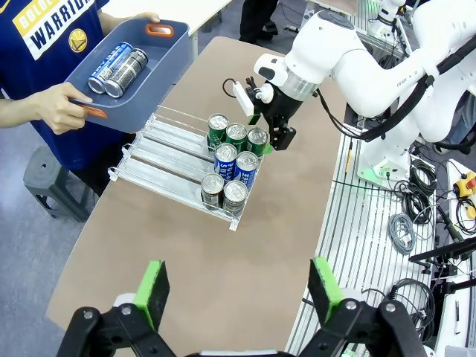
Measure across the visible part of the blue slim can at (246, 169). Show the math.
Actual size ≈ 4.7 cm
Opposite edges: (235, 167), (255, 172)
Apparent size = √((255 - 235)² + (172 - 167)²) = 21 px
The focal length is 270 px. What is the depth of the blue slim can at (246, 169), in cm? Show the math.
Depth = focal length · actual size / apparent size = 270 · 4.7 / 21 = 60.4 cm
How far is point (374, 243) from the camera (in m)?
0.838
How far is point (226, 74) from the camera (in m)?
0.922
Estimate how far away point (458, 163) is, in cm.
102.0
